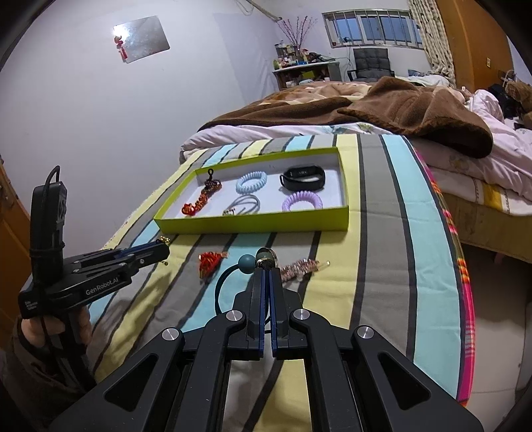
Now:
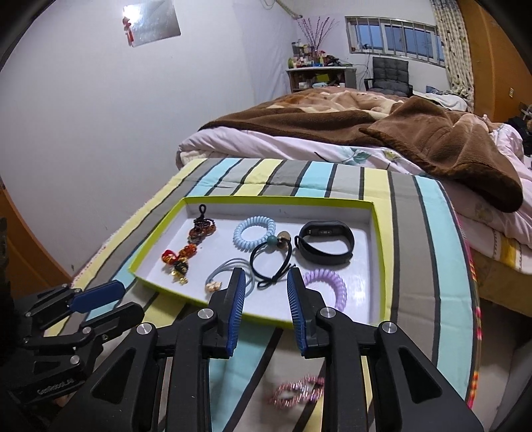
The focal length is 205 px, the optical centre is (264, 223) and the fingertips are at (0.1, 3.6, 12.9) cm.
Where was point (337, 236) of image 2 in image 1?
[313, 175]
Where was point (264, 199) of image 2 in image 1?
[257, 159]
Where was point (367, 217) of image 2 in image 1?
[336, 160]
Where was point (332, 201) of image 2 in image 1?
[307, 152]
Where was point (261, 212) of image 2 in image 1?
[255, 169]
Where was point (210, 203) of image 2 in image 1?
[216, 170]
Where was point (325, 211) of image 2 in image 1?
[303, 160]
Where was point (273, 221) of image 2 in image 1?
[265, 174]
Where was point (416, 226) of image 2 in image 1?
[379, 162]
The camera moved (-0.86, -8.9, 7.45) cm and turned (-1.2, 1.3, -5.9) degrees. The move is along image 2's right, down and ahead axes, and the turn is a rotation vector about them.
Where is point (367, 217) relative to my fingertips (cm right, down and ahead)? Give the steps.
In image 1: (336, 160)
Lens distortion: too large to triangulate
Depth ≈ 22.9 cm
Right of the camera ≈ 12.6 cm
Down from the camera ≈ -0.8 cm
Offset = (right, down, depth) - fingertips = (12.6, -0.8, 22.9) - (0.1, 3.6, 12.9) = (12.5, -4.4, 10.0) cm
If I closed now, would that point be between the fingertips? no
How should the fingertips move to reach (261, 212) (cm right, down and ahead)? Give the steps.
In image 1: (255, 169)
Lens distortion: small
Without the rotation = (255, 169) rotated by (1.2, -1.3, 5.9) degrees = (256, 163)
Disparity in y = 163 - 212 = -49 px
Pixels from centre = 163 - 223 = -60 px
Depth = (focal length × move down - pixels from centre × move ahead) / disparity = (205 × (-8.9) - (-60) × 7.45) / (-49) = (-1824.5 - (-447)) / (-49) = -1377.5 / (-49) = 28.1 cm
Right of the camera = (x - centre x) × depth / focal length = (261 - 264) × 28.1 / 205 = -0.4 cm
Down from the camera = (y - centre y) × depth / focal length = (212 - 223) × 28.1 / 205 = -1.5 cm
Offset = (right, down, depth) - fingertips = (-0.4, -1.5, 28.1) - (0.1, 3.6, 12.9) = (-0.5, -5.1, 15.2) cm
If I closed now, would that point be between the fingertips? no
